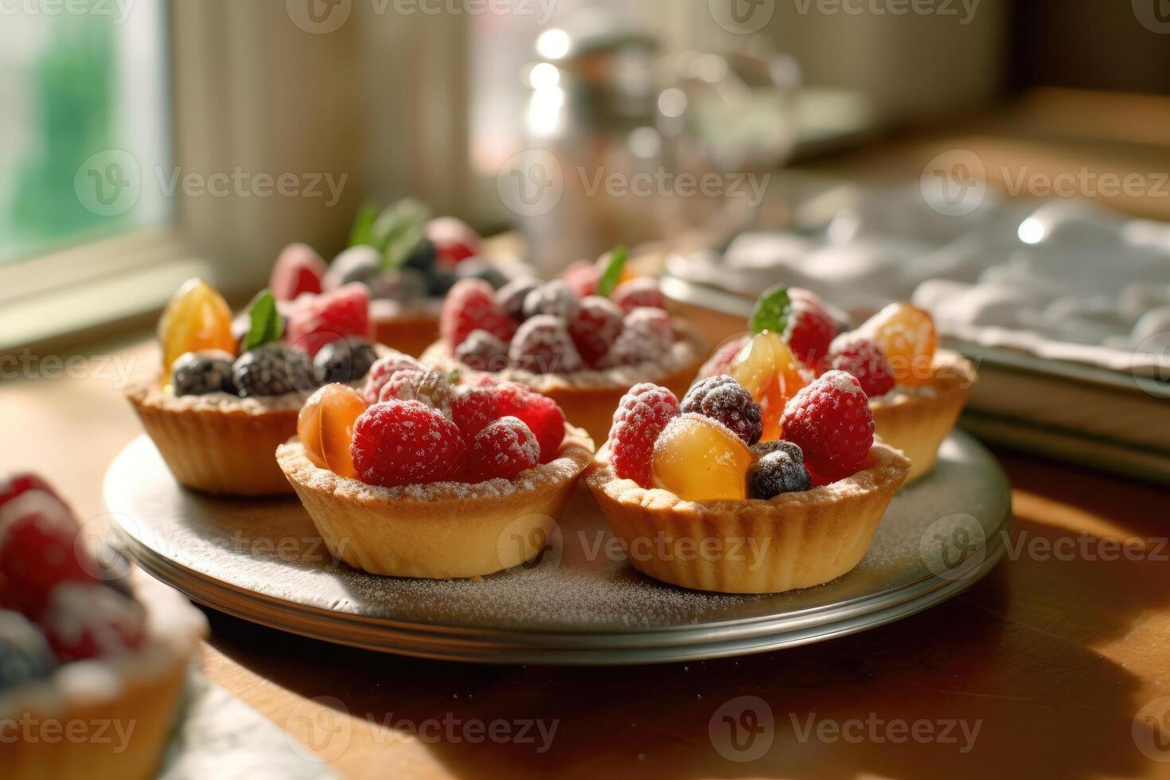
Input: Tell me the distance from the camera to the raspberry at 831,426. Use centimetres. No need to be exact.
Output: Around 50 centimeters.
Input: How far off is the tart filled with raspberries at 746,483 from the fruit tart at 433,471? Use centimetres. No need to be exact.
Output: I'd say 7 centimeters.
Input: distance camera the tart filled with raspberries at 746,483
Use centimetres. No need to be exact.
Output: It's 49 centimeters away.
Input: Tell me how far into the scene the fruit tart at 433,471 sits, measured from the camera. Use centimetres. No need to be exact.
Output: I'd estimate 49 centimeters.
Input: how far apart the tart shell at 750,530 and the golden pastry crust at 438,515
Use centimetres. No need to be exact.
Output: About 7 centimeters apart.
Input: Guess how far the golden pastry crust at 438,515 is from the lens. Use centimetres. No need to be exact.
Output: Close to 48 centimeters.
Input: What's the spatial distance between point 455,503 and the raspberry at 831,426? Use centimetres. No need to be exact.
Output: I get 9 centimeters.
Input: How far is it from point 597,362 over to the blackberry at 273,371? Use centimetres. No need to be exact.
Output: Close to 10 centimeters.
